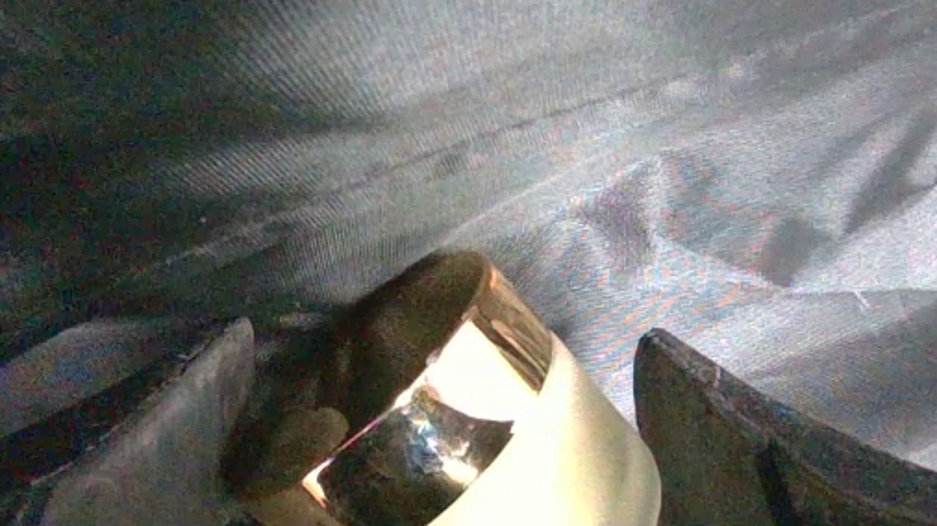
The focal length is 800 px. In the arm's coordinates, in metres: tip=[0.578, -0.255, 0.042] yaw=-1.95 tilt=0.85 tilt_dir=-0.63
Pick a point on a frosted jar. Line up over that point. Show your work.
Frosted jar: at (462, 513)
Going straight down, the gripper lands at: (442, 343)
Offset right in the image ≈ -0.010 m, after correcting for the viewing angle (in raw pixels, the point is right of the landing spot)
Offset up in the image ≈ -0.014 m
Image right, in the arm's axes = (cos(yaw), sin(yaw)) = (cos(-1.95), sin(-1.95)) = (-0.370, -0.929)
Image up, in the arm's axes = (-sin(yaw), cos(yaw)) = (0.929, -0.370)
Move = offset right × image right + offset up × image up = -0.010 × (-0.370, -0.929) + (-0.014) × (0.929, -0.370) = (-0.009, 0.014) m
Goal = tip + move = (0.578, -0.255) + (-0.009, 0.014) = (0.569, -0.241) m
Length of the move = √((-0.009)² + 0.014²) = 0.017 m
Already lined up (within 0.02 m)? 0.017 < 0.02, so yes
